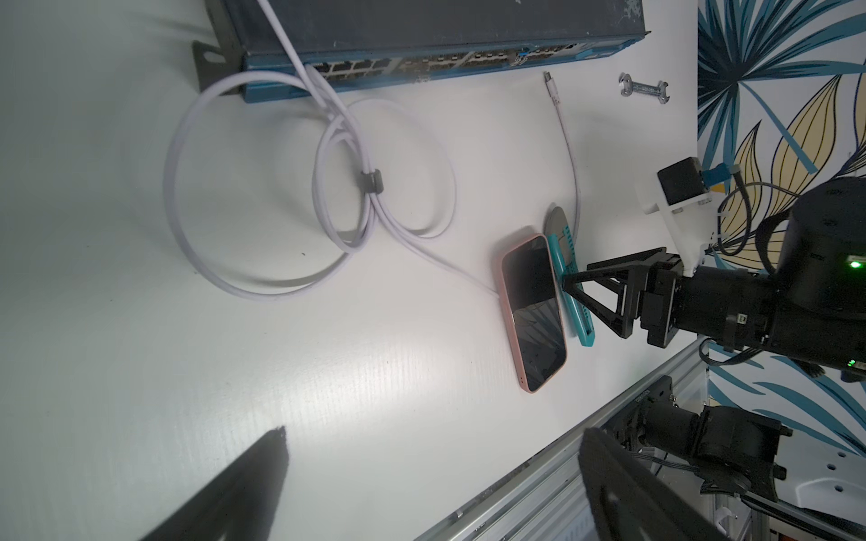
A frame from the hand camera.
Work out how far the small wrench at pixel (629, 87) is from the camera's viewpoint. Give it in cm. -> Approximately 42.4 centimetres.
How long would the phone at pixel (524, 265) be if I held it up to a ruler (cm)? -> I'd say 14.5 centimetres.
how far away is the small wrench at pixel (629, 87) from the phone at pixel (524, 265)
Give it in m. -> 0.322 metres
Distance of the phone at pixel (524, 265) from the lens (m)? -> I'd say 0.305 metres.
